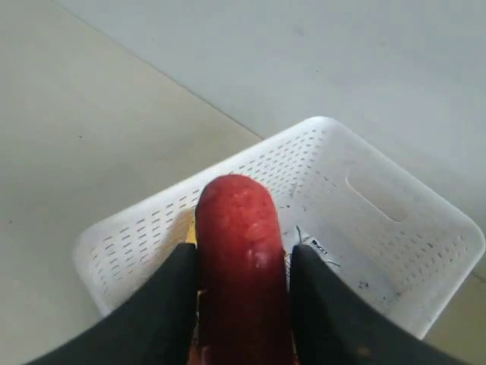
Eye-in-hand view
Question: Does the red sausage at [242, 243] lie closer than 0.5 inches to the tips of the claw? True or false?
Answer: False

